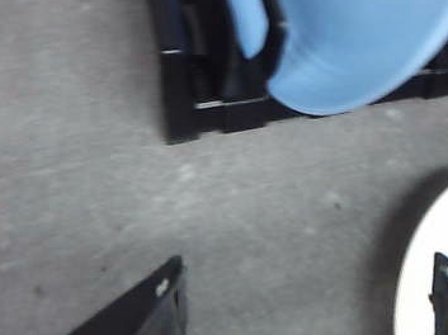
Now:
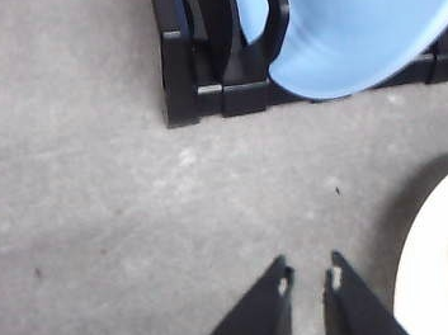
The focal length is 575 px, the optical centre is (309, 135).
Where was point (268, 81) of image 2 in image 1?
[267, 97]
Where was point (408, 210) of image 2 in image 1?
[407, 224]
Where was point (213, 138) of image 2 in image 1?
[213, 154]
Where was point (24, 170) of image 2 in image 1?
[24, 187]
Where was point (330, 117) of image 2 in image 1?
[329, 131]
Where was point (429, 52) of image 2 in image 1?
[428, 67]
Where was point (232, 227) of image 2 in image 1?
[232, 243]
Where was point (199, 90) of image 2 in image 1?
[199, 106]
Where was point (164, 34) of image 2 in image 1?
[162, 52]
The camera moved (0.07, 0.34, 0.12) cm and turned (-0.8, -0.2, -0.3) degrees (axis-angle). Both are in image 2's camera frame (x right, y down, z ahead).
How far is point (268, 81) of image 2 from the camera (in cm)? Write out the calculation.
Same point in image 1: (267, 97)
Lens distortion: small
With the camera's turn undone = (267, 97) rotated by (0.8, 0.2, 0.3) degrees = (269, 89)
Disparity in y = 89 - 81 = 8 px, too small to triangulate
Estimated depth ≈ 30.0 cm
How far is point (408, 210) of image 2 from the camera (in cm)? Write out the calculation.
Same point in image 1: (407, 224)
Lens distortion: small
With the camera's turn undone = (407, 224) rotated by (0.8, 0.2, 0.3) degrees = (408, 216)
Disparity in y = 216 - 210 = 6 px, too small to triangulate
Estimated depth ≈ 31.0 cm
